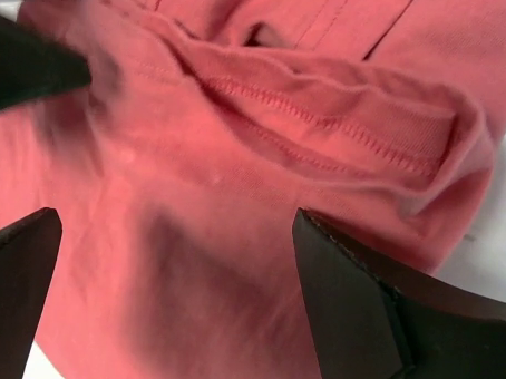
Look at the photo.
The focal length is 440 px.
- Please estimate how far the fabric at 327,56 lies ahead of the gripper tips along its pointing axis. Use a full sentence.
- The fingertips would draw level with the fabric at 327,56 after a forward move of 37 mm.
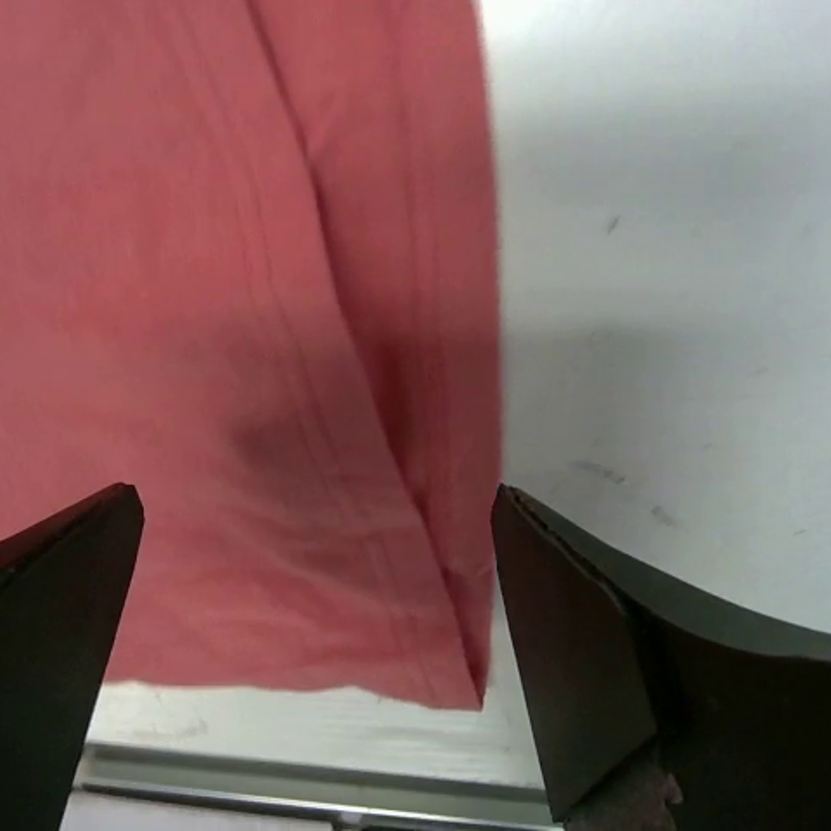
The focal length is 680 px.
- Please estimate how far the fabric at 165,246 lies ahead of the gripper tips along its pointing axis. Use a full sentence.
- The fingertips would draw level with the fabric at 165,246 after a forward move of 67 mm.
